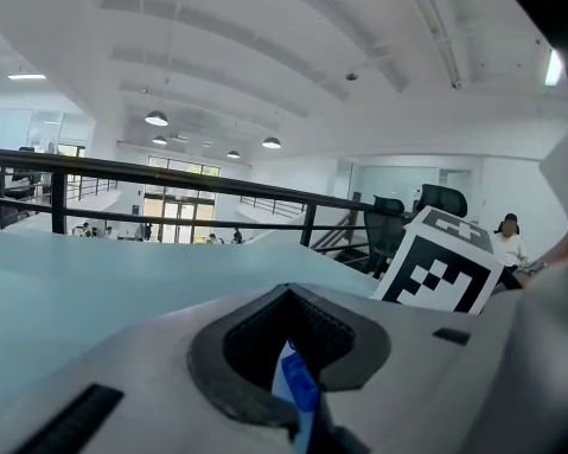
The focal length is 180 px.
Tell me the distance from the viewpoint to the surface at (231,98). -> ~431.0 centimetres
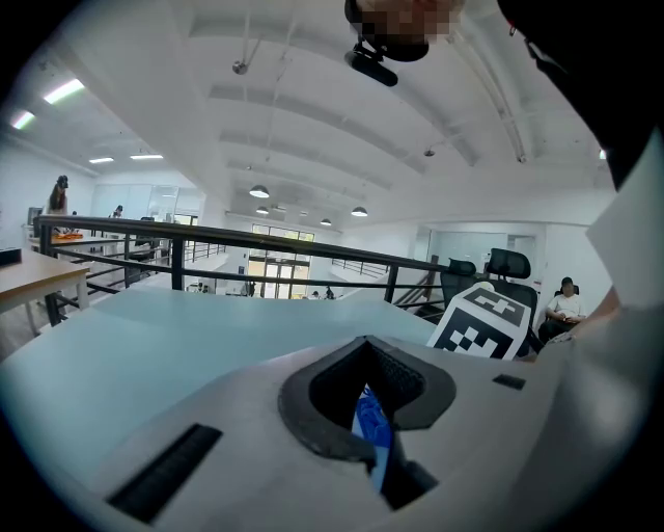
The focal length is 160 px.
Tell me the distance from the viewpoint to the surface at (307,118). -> ~278.4 centimetres
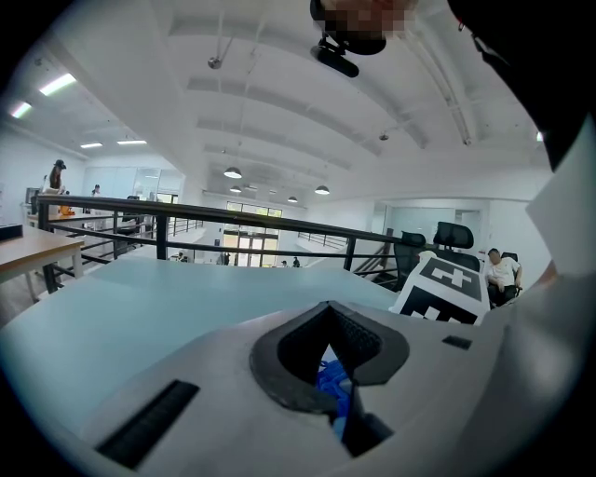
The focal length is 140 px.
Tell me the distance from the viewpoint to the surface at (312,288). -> ~54.7 centimetres
